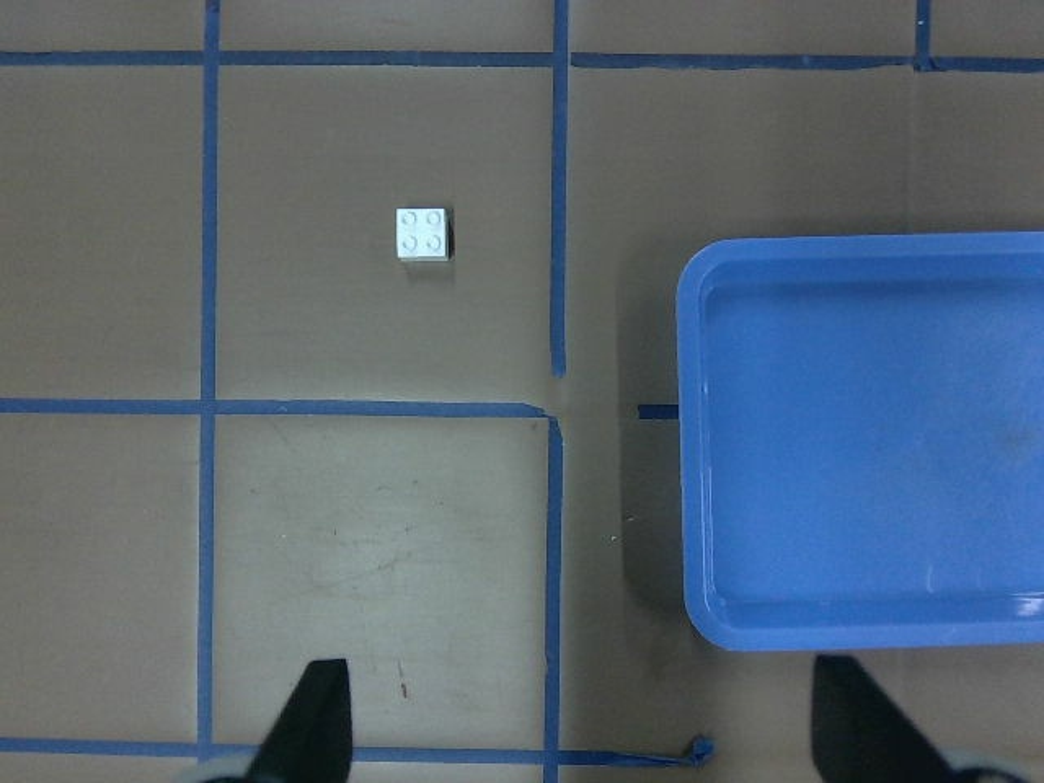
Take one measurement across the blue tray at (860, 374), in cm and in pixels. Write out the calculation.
Real size: about 26.2 cm
Endpoints: (859, 236), (870, 646)
Apparent size = sqrt((870 - 859)^2 + (646 - 236)^2) = 410 px
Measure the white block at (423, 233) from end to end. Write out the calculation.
Real size: about 3.5 cm
Endpoints: (423, 207), (423, 260)
Apparent size = 260 - 207 = 53 px
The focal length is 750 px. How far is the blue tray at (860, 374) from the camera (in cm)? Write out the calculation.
Depth = focal length * real size / apparent size = 750 * 26.2 / 410 = 47.9 cm
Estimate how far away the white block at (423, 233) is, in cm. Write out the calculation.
Depth = focal length * real size / apparent size = 750 * 3.5 / 53 = 49.5 cm
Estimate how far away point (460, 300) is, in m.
0.521
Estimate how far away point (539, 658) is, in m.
0.521
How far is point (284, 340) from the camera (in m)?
0.523
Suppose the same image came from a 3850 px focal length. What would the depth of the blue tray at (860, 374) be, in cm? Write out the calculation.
Depth = focal length * real size / apparent size = 3850 * 26.2 / 410 = 246.0 cm
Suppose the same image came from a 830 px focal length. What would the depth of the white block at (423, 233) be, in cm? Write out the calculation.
Depth = focal length * real size / apparent size = 830 * 3.5 / 53 = 54.8 cm
